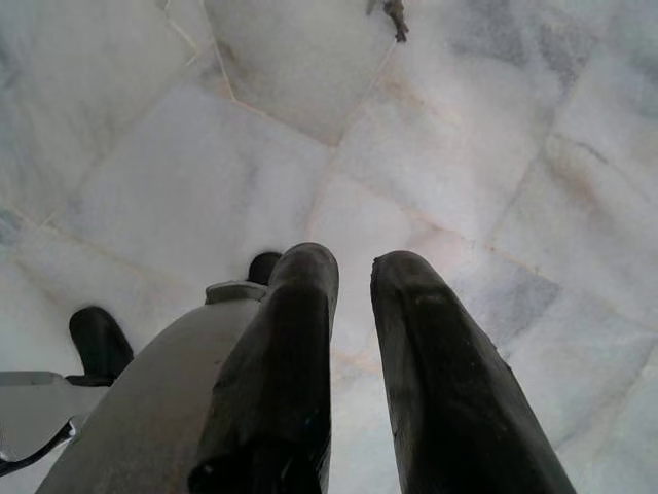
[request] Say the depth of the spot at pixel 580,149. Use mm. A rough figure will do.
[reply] Approx. 651 mm.
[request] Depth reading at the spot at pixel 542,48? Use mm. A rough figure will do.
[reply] Approx. 637 mm.
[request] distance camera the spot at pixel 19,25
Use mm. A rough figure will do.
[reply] Approx. 603 mm.
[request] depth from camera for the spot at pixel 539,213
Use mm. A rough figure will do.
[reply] Approx. 656 mm.
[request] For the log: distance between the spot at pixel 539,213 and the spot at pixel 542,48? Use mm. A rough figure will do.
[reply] Approx. 252 mm.
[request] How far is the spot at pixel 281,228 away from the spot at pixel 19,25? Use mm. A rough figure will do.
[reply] Approx. 475 mm.
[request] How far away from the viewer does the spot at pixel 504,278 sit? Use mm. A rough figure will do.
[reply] Approx. 661 mm.
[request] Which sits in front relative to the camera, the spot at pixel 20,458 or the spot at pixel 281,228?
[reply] The spot at pixel 20,458.
